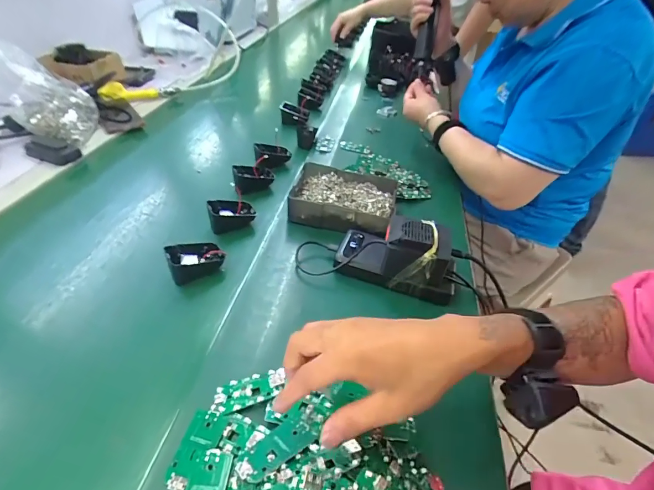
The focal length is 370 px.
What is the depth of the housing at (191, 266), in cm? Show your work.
Endpoints: (165, 255), (226, 255)
Actual size ≈ 7.9 cm
Apparent size = 226 - 165 = 61 px
Distance from the camera = focal length · actual size / apparent size = 370 · 7.9 / 61 = 47.9 cm
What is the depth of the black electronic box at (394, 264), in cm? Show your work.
Endpoints: (336, 250), (454, 287)
Actual size ≈ 16.0 cm
Apparent size = √((454 - 336)² + (287 - 250)²) = 124 px
Distance from the camera = focal length · actual size / apparent size = 370 · 16.0 / 124 = 47.7 cm
